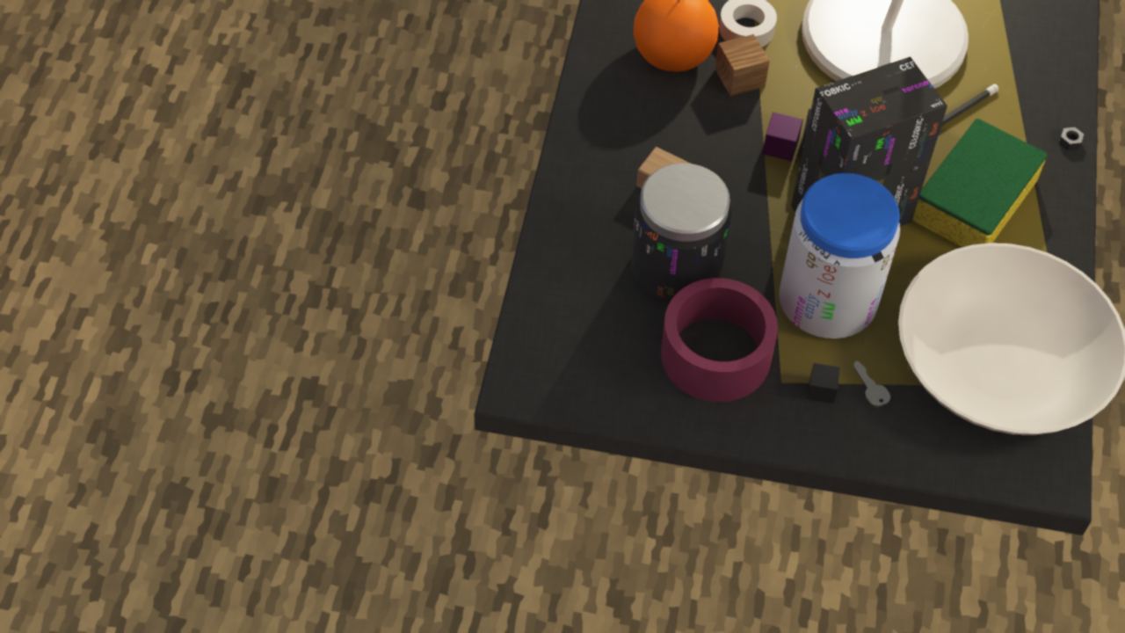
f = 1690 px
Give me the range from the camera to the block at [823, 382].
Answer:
It's roughly 1.43 metres from the lens.
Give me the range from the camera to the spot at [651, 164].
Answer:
It's roughly 1.56 metres from the lens.
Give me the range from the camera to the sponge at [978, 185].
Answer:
It's roughly 1.53 metres from the lens.
